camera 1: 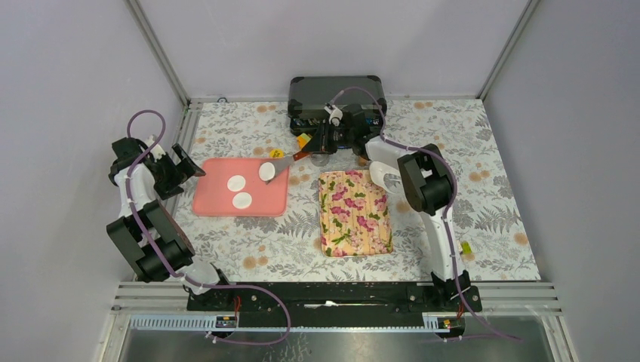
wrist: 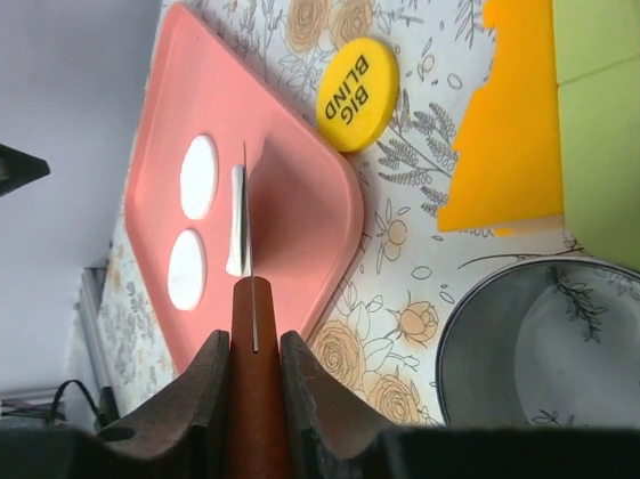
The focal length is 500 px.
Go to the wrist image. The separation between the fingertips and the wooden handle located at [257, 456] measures 5.5 centimeters.
